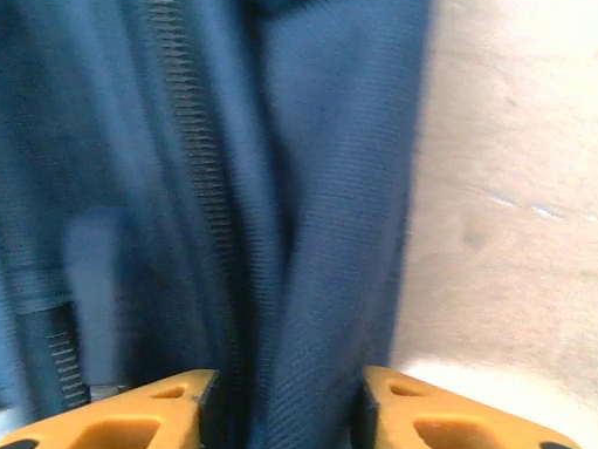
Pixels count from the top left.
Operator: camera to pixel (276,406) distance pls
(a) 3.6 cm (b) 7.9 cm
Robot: (b)
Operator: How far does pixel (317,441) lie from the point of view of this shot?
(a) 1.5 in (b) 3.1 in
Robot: (b)
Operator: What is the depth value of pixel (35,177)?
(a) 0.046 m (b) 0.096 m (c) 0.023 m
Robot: (b)
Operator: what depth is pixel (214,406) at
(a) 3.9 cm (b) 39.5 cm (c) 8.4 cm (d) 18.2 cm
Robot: (c)
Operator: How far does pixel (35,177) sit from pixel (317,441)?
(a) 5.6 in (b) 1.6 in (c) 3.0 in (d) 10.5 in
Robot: (c)
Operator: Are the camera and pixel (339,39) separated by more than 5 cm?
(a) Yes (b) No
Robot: (a)
